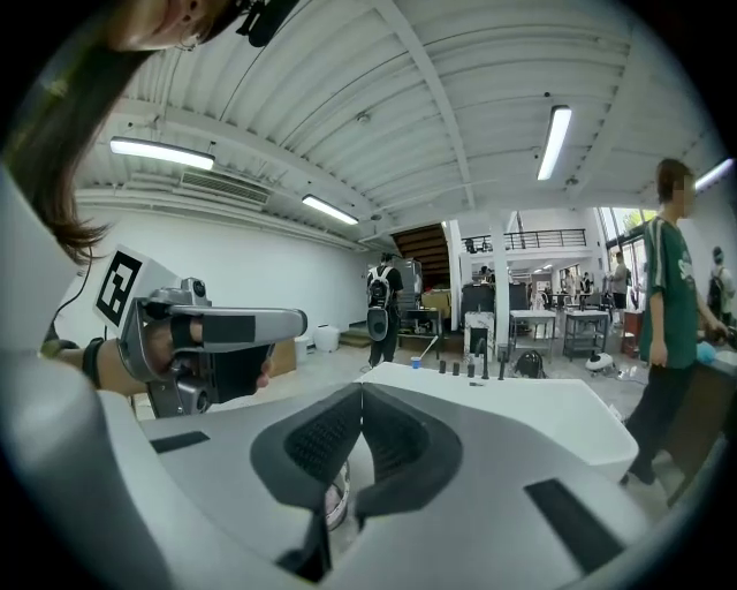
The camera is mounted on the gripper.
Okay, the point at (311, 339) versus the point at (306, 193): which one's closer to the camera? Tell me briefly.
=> The point at (306, 193), by the look of it.
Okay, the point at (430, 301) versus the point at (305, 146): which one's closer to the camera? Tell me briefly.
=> The point at (305, 146), by the look of it.
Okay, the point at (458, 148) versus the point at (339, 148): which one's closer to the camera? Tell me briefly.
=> The point at (458, 148), by the look of it.
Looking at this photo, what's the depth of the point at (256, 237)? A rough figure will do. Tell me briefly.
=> The camera is 9 feet from the point at (256, 237).
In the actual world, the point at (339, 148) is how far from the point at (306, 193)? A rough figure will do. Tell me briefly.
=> Around 3 feet.
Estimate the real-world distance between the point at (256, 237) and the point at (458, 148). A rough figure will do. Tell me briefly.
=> roughly 11 feet
